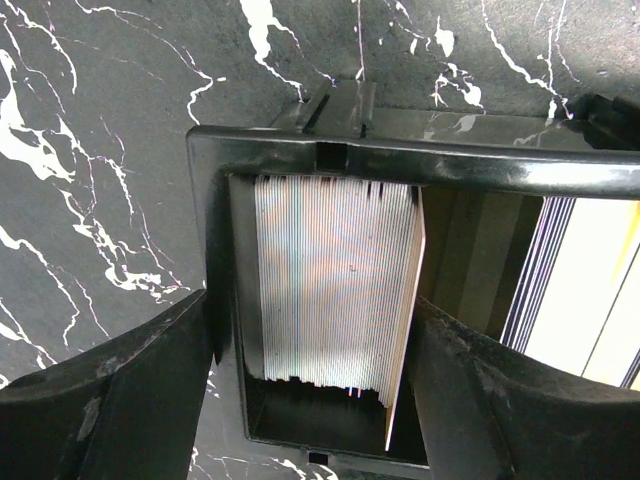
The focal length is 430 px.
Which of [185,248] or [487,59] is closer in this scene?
[487,59]

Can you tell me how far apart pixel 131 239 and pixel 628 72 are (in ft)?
0.72

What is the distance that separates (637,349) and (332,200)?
0.12 m

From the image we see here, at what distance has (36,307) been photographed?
247 millimetres

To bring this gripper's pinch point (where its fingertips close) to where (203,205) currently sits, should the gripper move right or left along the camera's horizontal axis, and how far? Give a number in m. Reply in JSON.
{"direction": "left", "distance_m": 0.028}

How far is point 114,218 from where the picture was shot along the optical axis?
0.687 feet

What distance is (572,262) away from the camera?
13.8 cm

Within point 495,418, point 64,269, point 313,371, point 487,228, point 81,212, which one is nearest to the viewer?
point 495,418

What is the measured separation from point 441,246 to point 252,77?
0.10 meters

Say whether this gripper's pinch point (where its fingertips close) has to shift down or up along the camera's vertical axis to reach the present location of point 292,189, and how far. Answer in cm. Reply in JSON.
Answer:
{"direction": "up", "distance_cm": 3.4}

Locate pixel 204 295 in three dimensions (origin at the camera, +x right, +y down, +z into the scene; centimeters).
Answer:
(-3.6, 1.7, 13.3)

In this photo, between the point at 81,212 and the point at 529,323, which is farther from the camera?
the point at 81,212

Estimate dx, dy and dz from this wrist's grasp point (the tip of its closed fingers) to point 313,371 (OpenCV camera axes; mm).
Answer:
(2, 30, 13)

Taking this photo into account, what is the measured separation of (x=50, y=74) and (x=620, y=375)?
0.830 ft

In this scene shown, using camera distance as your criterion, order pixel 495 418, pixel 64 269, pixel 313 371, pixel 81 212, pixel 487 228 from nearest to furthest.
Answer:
1. pixel 495 418
2. pixel 487 228
3. pixel 313 371
4. pixel 81 212
5. pixel 64 269

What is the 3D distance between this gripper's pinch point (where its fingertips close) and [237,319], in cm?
2.5

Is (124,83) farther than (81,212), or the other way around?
(81,212)

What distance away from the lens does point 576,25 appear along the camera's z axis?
146 mm

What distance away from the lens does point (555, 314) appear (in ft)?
0.49

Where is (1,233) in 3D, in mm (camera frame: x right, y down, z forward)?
(-169, -3, 224)

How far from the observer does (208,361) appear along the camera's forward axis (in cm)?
13.7

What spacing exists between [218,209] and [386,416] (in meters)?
0.10

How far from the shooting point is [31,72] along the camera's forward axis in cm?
17.9

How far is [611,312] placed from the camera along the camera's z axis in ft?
0.48

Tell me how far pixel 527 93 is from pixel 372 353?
110mm

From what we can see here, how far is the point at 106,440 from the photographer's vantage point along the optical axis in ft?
0.23

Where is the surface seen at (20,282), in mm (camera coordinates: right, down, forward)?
(-170, 24, 239)
